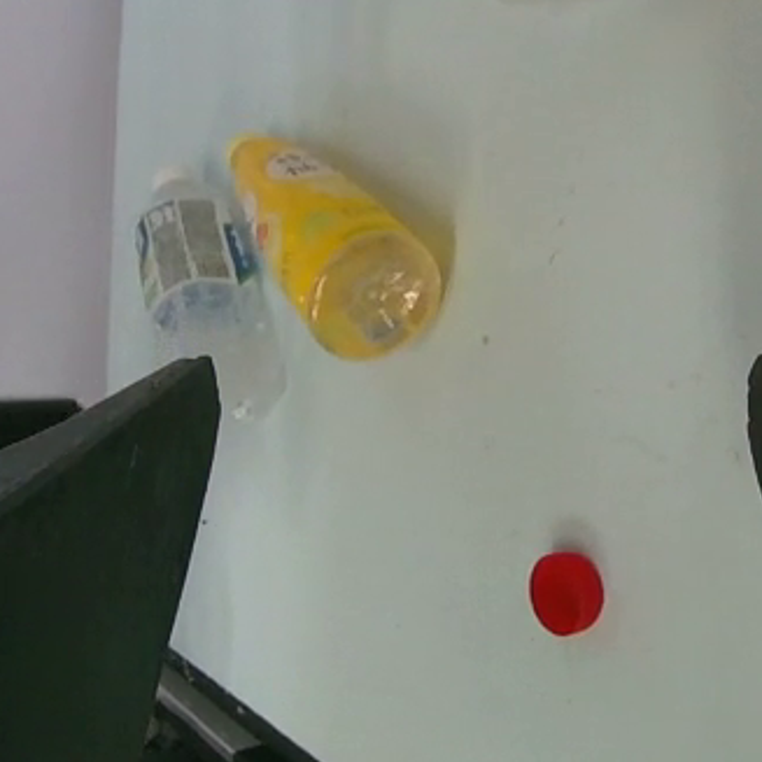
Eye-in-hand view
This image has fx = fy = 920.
(1) For the yellow bottle near (355, 273) to switch to the other side of the gripper, must it move left or right in the camera's view?
Solution: right
(2) After the wrist spins the camera half a turn around its viewing axis, where would the yellow bottle near (355, 273) be relative to the red cap near (567, 595): left or right?
Solution: right
